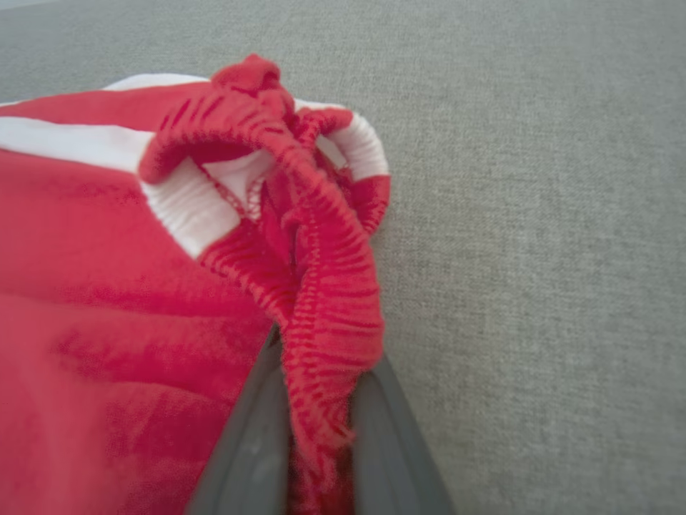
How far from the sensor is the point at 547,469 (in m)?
0.079

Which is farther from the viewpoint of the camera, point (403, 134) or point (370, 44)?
point (370, 44)

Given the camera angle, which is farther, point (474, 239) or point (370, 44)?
point (370, 44)

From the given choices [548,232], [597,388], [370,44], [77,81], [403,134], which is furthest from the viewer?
[77,81]

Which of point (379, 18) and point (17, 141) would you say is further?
point (379, 18)

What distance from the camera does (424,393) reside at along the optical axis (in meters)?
0.090

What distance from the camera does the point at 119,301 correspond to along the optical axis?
0.348ft

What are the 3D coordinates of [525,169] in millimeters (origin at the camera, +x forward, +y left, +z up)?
(120, -61, 29)

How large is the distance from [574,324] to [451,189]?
5.5cm

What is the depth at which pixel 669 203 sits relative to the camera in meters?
0.106

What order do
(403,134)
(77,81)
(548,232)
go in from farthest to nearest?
(77,81) → (403,134) → (548,232)

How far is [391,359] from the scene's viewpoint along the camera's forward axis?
95 mm

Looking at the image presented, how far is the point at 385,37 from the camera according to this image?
0.174 metres

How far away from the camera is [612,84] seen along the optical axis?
135 mm

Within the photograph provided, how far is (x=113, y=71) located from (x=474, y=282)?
0.721ft

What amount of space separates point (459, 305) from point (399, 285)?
0.018 meters

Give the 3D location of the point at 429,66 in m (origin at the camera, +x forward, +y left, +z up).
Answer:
(0.156, -0.037, 0.082)

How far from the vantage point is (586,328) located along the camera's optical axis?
0.302 feet

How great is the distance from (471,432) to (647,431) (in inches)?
1.61

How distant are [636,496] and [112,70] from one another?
0.281 meters

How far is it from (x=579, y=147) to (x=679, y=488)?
0.101 m

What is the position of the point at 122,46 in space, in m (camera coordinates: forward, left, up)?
(0.213, 0.133, 0.127)

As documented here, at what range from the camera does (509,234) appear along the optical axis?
10.9 cm
